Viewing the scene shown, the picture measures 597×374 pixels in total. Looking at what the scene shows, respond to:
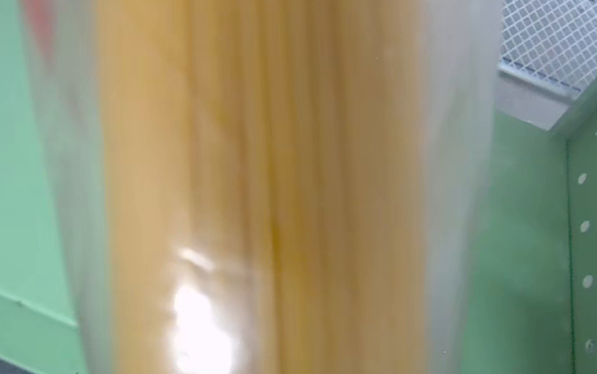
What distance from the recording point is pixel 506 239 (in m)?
0.225

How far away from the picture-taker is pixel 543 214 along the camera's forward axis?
9.41 inches

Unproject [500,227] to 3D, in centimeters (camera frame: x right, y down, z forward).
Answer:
(10.1, 2.0, 22.9)

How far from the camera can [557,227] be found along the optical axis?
0.775 feet

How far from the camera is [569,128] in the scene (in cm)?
27.1

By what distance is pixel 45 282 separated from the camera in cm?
17.3

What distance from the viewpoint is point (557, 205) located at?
0.804 ft

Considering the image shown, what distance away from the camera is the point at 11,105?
21.3 cm

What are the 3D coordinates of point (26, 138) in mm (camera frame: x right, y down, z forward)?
(-122, -20, 205)

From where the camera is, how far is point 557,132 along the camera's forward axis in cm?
27.6

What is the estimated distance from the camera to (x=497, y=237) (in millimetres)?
225
